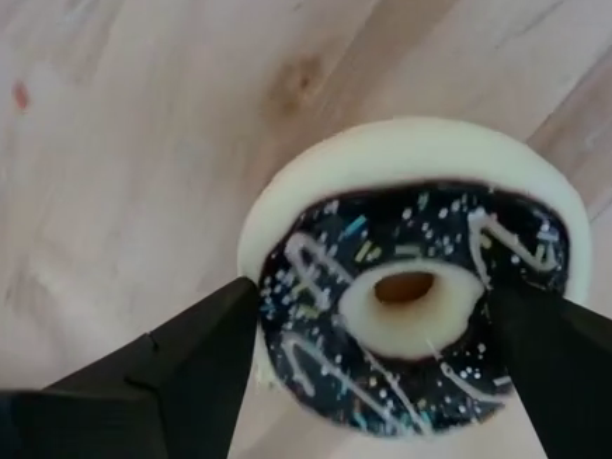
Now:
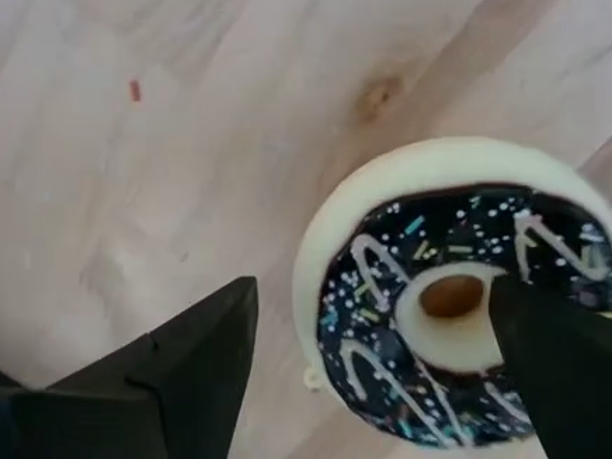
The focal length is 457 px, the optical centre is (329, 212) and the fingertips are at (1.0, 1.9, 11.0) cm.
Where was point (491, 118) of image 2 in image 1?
[426, 95]
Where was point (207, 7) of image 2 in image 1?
out of view
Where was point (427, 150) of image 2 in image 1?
[367, 143]
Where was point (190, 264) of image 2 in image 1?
[122, 277]
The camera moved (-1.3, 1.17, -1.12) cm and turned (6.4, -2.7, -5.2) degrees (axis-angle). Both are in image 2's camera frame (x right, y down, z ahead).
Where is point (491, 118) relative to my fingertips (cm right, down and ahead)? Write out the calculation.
Same point in image 1: (426, 95)
Lens distortion: small
Without the rotation = (426, 95) rotated by (-6.4, 2.7, 5.2) degrees = (454, 157)
Parallax in y = 157 - 118 = 39 px
Pixels from centre = 157 - 212 = -55 px
Depth = (focal length * move down - pixels from centre * move ahead) / parallax = (457 * 1.17 - (-55) * (-1.12)) / 39 = (534.69 - 61.6) / 39 = 473.09 / 39 = 12.1 cm
Right of the camera = (x - centre x) * depth / focal length = (491 - 329) * 12.1 / 457 = 4.3 cm
Down from the camera = (y - centre y) * depth / focal length = (118 - 212) * 12.1 / 457 = -2.5 cm
From the fingertips = (right, down, depth) - fingertips = (4.3, -2.5, 12.1) - (1.0, 1.9, 11.0) = (3.3, -4.4, 1.1) cm
Between the fingers? no
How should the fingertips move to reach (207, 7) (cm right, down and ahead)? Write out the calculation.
Same point in image 1: out of view, so can't triangulate
Depth ~ 11.8 cm
Right of the camera = (x - centre x) * depth / focal length = (207 - 329) * 11.8 / 457 = -3.2 cm
Down from the camera = (y - centre y) * depth / focal length = (7 - 212) * 11.8 / 457 = -5.3 cm
From the fingertips = (right, down, depth) - fingertips = (-3.2, -5.3, 11.8) - (1.0, 1.9, 11.0) = (-4.2, -7.2, 0.8) cm
Between the fingers? no
